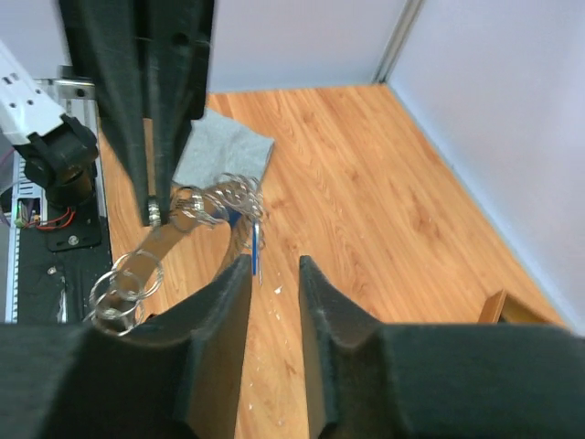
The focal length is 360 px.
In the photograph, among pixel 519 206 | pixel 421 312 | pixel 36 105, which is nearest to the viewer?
pixel 36 105

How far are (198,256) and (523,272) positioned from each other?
1.983 ft

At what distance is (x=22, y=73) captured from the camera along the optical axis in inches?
16.35

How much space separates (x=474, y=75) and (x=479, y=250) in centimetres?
36.6

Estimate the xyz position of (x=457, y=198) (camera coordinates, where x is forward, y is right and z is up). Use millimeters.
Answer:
(760, 360, 41)

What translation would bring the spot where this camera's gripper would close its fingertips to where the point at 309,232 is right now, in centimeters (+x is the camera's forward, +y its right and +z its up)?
(47.9, 4.1, -0.8)

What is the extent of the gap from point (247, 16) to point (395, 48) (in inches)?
16.04

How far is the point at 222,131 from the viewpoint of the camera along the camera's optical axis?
69.0 cm

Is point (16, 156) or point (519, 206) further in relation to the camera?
point (519, 206)

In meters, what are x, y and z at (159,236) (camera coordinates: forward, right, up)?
(0.176, -0.065, -0.010)

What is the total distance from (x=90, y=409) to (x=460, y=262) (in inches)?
27.99

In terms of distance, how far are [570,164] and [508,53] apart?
239 mm

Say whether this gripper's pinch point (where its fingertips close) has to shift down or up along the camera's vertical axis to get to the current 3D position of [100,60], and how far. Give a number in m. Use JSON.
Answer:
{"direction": "up", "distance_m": 0.085}

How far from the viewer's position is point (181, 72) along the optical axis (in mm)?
160

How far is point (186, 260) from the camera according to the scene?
21.66 inches

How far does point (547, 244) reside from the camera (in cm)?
65.7

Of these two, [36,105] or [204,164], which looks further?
[204,164]

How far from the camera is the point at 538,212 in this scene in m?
0.663

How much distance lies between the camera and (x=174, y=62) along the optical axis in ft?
0.518

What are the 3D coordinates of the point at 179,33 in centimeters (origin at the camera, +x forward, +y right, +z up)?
(15.7, -4.9, 8.2)

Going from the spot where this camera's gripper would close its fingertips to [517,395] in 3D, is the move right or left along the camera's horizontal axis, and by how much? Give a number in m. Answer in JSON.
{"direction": "right", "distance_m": 0.026}

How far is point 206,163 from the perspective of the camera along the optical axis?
2.090 ft

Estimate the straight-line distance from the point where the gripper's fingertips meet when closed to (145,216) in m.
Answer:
0.064

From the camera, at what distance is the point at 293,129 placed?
777 millimetres

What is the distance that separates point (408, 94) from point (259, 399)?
81.0 centimetres

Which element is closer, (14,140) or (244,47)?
(14,140)

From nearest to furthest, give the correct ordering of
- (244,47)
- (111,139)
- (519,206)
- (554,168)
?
(111,139), (554,168), (519,206), (244,47)
